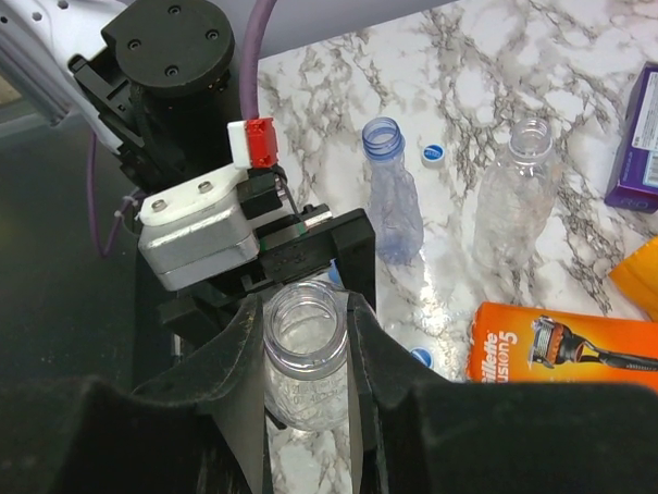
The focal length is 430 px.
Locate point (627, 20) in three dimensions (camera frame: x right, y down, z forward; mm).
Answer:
(430, -327, 611)

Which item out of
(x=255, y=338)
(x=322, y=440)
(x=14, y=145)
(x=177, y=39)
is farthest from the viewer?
(x=14, y=145)

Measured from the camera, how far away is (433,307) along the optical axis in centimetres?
48.3

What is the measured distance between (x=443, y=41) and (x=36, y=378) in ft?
2.460

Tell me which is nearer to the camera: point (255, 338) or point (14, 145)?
point (255, 338)

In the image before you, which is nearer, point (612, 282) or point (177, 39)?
point (177, 39)

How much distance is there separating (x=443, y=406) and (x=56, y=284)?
695mm

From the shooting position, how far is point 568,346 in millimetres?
417

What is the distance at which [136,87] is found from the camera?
7.93 inches

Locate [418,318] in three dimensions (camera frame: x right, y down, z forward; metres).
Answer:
(0.100, 0.080, 0.480)

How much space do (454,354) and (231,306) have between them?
0.981ft

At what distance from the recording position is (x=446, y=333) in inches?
18.37

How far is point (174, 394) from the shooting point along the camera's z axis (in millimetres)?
70

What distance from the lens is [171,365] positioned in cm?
51.3

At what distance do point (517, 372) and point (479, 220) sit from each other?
154mm

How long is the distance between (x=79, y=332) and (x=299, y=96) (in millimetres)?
465

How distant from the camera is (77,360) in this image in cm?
54.1

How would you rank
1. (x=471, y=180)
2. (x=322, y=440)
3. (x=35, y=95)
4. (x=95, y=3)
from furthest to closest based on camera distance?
(x=35, y=95) → (x=471, y=180) → (x=322, y=440) → (x=95, y=3)

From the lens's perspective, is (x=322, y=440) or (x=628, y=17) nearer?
(x=322, y=440)

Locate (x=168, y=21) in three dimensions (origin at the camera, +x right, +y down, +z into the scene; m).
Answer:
(-0.079, -0.110, 0.207)

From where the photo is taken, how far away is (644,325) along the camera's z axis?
40.8cm

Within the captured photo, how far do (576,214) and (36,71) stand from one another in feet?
2.702

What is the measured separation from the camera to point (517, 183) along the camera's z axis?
1.137 ft
